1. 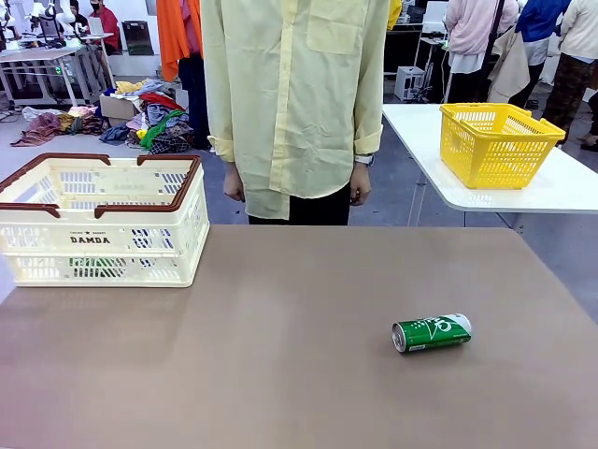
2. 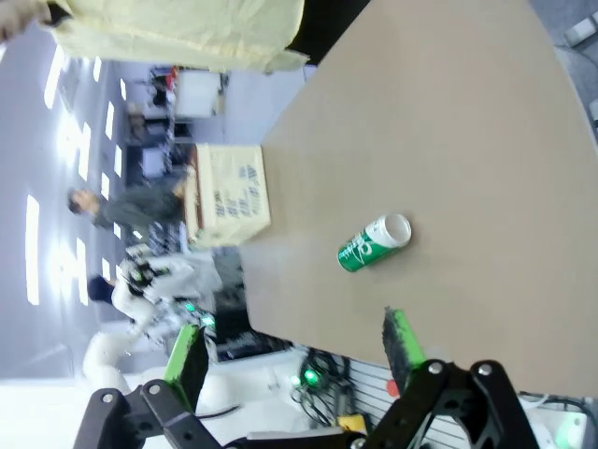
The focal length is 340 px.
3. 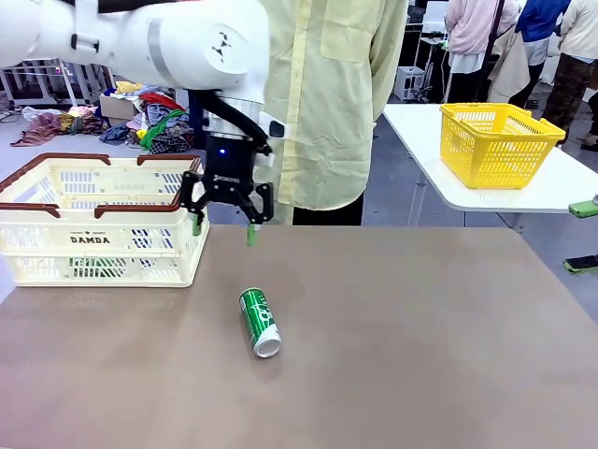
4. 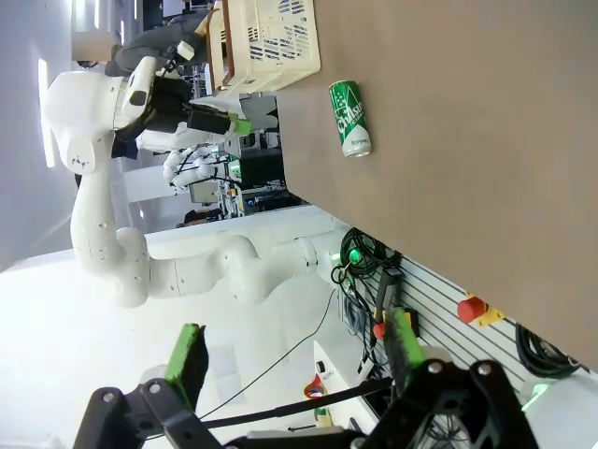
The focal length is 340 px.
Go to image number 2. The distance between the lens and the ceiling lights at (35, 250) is 2.8 m.
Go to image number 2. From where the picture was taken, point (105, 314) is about 5.0 m away.
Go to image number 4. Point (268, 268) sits 0.9 m from the camera.
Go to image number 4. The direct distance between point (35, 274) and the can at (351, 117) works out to 1.9 m.
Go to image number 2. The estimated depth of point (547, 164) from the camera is 0.3 m.
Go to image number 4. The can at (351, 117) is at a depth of 0.5 m.
